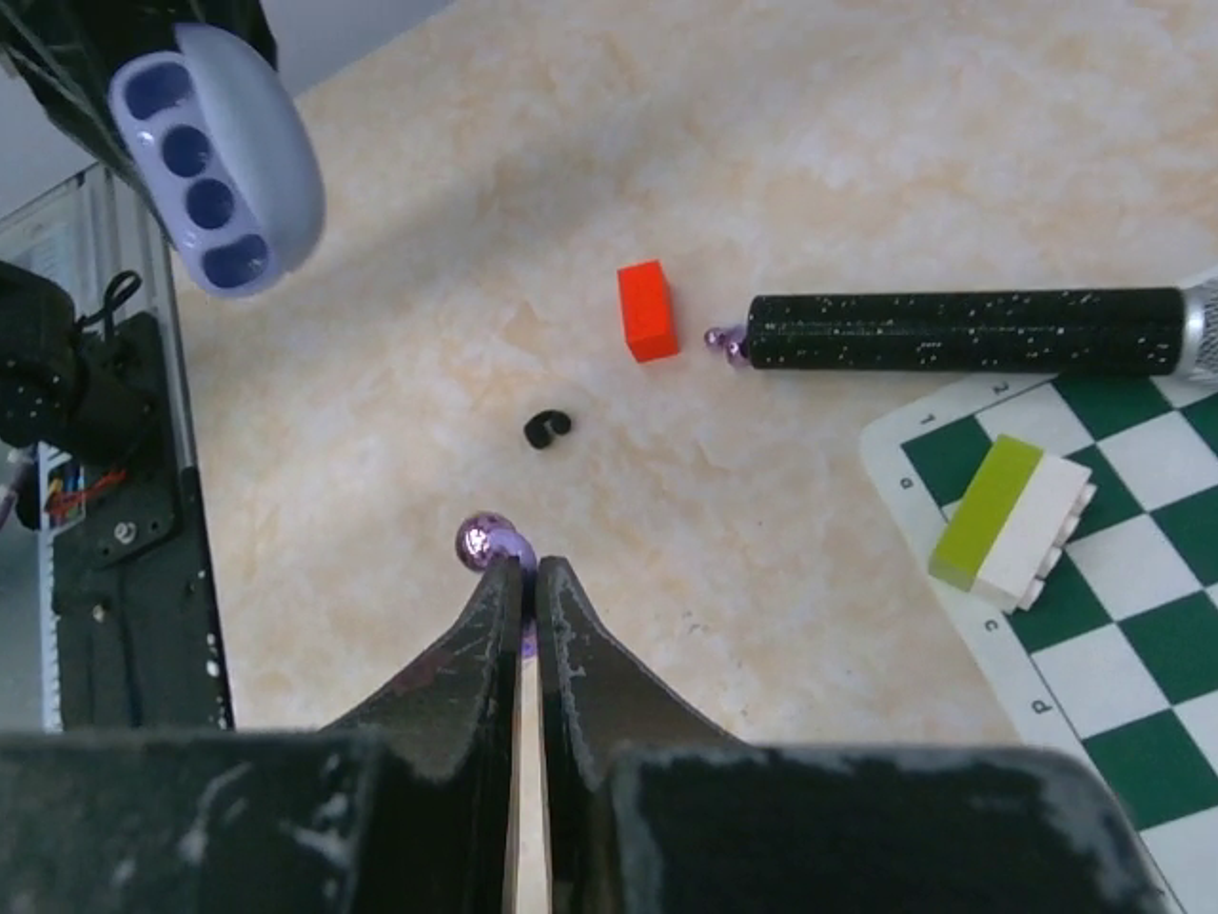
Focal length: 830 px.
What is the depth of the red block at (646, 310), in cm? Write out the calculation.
Real size ≈ 5.5 cm
Opposite edges: (640, 264), (653, 360)
Apparent size = √((653 − 640)² + (360 − 264)²) = 97 px
Depth = focal length × real size / apparent size = 830 × 5.5 / 97 = 47.1 cm
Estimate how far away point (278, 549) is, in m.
0.509
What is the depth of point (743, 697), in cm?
38.5
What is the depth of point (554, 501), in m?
0.457
